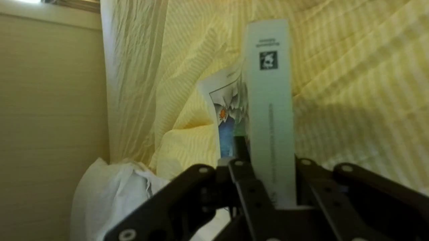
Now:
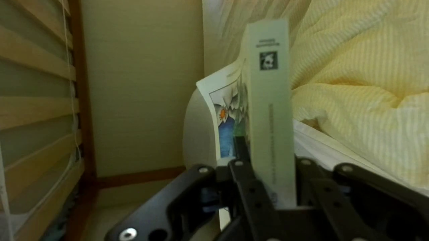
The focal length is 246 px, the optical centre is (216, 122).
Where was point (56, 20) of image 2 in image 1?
out of view
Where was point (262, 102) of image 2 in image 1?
moved
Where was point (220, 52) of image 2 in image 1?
[118, 123]
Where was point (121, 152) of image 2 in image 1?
out of view
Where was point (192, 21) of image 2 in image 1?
[96, 97]
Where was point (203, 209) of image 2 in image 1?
on the gripper
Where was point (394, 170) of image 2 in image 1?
hidden
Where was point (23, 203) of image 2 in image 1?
out of view
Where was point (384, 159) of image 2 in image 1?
hidden
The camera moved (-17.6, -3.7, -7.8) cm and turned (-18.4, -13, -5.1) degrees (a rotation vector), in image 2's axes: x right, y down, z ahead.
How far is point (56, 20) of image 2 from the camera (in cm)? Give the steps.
In image 1: out of view, so can't triangulate
Estimated depth ≈ 93.7 cm
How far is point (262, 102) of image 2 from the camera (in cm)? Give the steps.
In image 1: it moved, so can't triangulate
Estimated depth ≈ 11.6 cm
